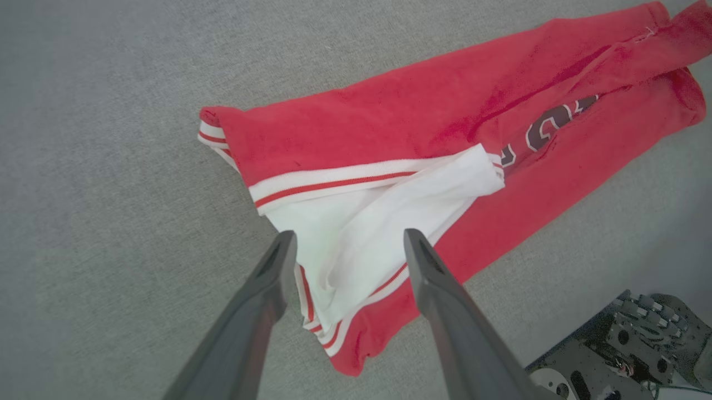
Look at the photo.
Range to the spot at (520, 320)? The spot at (520, 320) sits about 21.9 cm away.
How much further from the lens than the spot at (247, 116) is the spot at (534, 139)? That's about 3.9 cm.
How far is the spot at (332, 333) from me, looking through this camera? Close to 19.5 cm.
